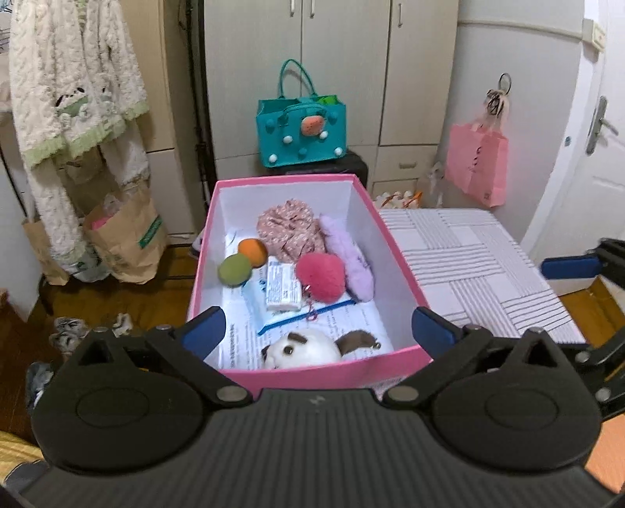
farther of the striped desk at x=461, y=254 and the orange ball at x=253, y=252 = The striped desk
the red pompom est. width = 5.4 cm
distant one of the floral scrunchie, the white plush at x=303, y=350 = The floral scrunchie
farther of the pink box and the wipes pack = The wipes pack
